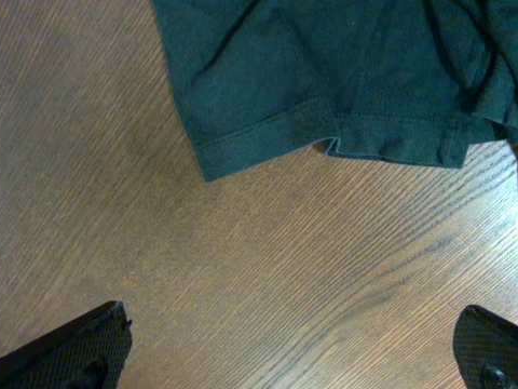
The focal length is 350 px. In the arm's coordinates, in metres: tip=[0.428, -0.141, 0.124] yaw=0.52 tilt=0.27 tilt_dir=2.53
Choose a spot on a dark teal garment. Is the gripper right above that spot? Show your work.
Dark teal garment: pixel (394, 80)
Where the gripper would land: (316, 210)
Gap right in the image ~ 0.042 m
Gap up in the image ~ 0.078 m
Image right, in the arm's axes = (cos(yaw), sin(yaw)) = (cos(0.52), sin(0.52)) = (0.868, 0.497)
Image up, in the arm's axes = (-sin(yaw), cos(yaw)) = (-0.497, 0.868)
Move = gap right * image right + gap up * image up = 0.042 * (0.868, 0.497) + 0.078 * (-0.497, 0.868) = (-0.002, 0.089) m
New position = tip + move = (0.428, -0.141) + (-0.002, 0.089) = (0.426, -0.052) m
Distance to move = sqrt((-0.002)**2 + 0.089**2) = 0.089 m
Lined up (within 0.02 m)? 0.089 >= 0.02, so no
